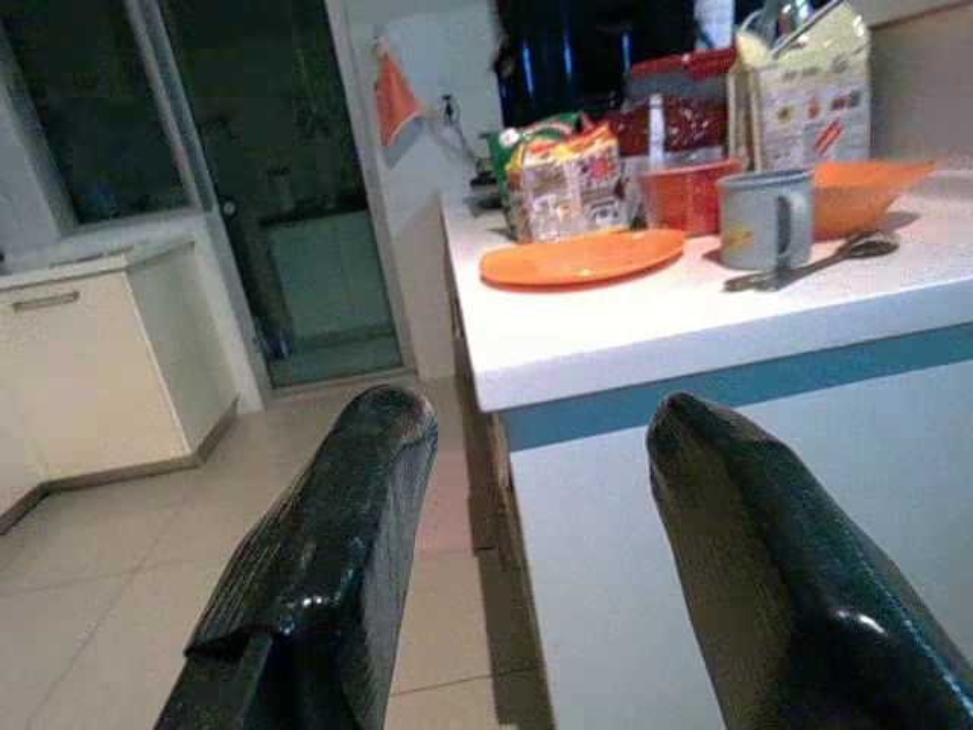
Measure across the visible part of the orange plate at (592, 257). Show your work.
Real span ≈ 21.3 cm
Edge pixels: (481, 274), (682, 245)
Apparent span = √((682 − 481)² + (274 − 245)²) = 203 px
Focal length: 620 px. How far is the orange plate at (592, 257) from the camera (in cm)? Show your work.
Distance from the camera = focal length × real span / apparent span = 620 × 21.3 / 203 = 65.1 cm
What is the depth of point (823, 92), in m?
0.72
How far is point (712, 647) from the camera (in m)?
0.08
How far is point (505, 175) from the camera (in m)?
0.88
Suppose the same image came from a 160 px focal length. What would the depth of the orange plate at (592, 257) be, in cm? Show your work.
Distance from the camera = focal length × real span / apparent span = 160 × 21.3 / 203 = 16.8 cm
